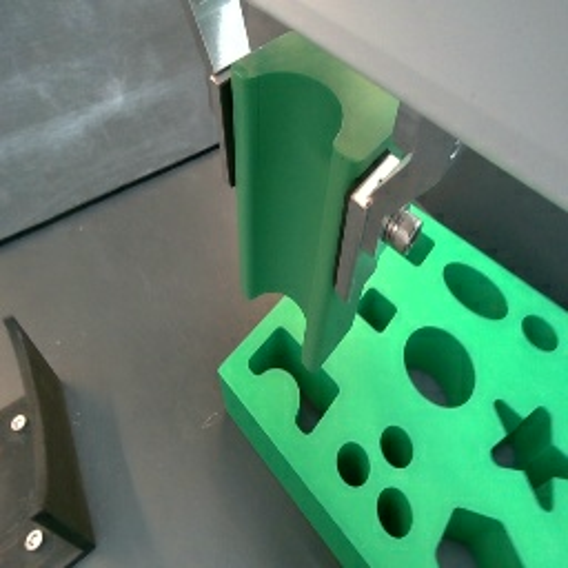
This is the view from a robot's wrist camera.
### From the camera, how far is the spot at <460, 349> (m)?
0.273 m.

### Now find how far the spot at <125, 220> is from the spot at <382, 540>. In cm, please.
36.1 cm.

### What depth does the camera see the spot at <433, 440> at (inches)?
9.2 in.

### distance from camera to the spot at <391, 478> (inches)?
8.7 in.

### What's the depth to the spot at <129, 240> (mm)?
393 mm.

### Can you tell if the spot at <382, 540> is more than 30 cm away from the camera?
No.

